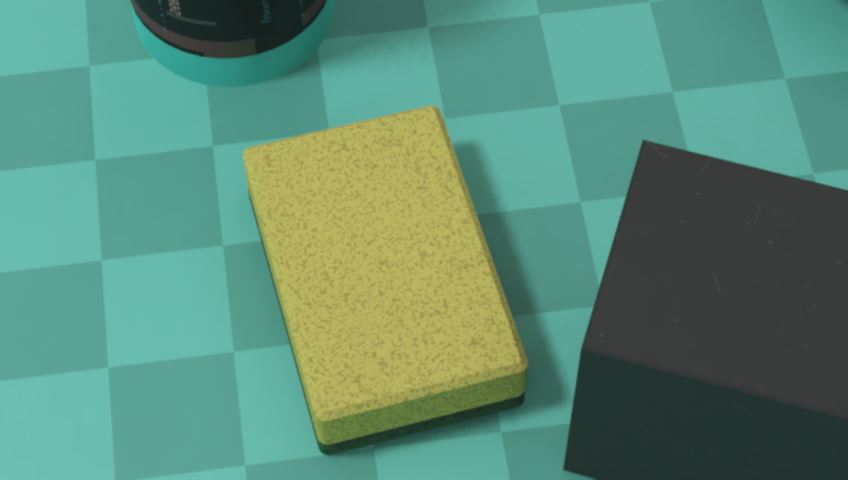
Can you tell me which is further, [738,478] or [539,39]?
[539,39]

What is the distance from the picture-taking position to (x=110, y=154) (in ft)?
1.904

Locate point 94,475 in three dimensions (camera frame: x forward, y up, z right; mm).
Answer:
(525, -66, -92)

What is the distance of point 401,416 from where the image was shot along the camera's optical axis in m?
0.518

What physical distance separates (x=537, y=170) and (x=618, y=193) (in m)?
0.026

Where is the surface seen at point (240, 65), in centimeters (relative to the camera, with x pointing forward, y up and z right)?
(58.4, 5.4, -5.7)

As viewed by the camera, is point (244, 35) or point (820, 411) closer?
point (820, 411)

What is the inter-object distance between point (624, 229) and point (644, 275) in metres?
0.014

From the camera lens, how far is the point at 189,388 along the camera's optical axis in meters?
0.539

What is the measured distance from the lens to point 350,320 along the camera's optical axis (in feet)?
1.712

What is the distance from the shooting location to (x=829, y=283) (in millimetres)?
471

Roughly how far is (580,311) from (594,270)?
0.048 feet

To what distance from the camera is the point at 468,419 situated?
532 mm

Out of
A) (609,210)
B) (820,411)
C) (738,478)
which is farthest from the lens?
(609,210)

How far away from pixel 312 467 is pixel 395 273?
5.9cm

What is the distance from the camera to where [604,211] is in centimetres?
56.9

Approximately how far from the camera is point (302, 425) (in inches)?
20.97
